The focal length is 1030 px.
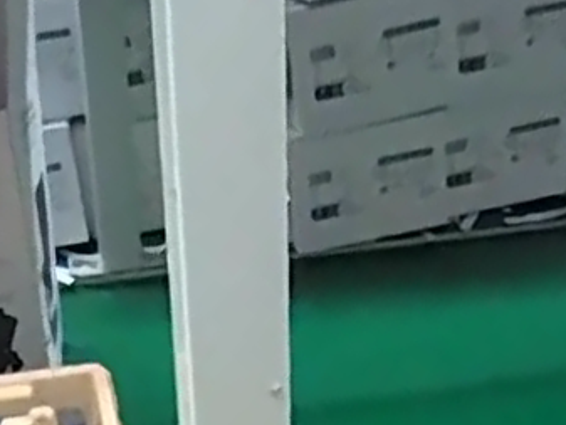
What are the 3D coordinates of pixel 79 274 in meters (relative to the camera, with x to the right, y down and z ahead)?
(-0.190, 0.058, 0.955)

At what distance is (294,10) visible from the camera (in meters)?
0.895

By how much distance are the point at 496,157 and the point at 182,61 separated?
0.731 m

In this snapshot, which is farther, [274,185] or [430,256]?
[430,256]

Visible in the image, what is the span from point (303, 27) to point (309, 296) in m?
0.266

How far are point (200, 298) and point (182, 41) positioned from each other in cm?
9.3

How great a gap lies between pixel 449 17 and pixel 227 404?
64.9 centimetres

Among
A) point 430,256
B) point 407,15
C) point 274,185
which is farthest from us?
point 430,256

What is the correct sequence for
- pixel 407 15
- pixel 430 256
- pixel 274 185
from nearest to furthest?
pixel 274 185, pixel 407 15, pixel 430 256

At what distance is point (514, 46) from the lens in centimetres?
99.4

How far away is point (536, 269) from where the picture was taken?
3.363 ft

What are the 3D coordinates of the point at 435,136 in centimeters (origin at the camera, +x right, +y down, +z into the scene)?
(14.2, -7.0, 98.7)

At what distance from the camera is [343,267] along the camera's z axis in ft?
3.340

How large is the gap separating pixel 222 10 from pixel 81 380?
0.324 m

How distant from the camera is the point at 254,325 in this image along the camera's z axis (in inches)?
14.89

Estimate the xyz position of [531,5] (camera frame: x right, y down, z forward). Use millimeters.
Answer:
(228, -190, 992)

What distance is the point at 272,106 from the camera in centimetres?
35.0

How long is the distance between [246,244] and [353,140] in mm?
593

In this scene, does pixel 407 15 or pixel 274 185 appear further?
pixel 407 15

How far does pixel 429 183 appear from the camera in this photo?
3.263ft

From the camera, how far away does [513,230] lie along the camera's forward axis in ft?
3.353

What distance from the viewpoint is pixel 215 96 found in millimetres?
343
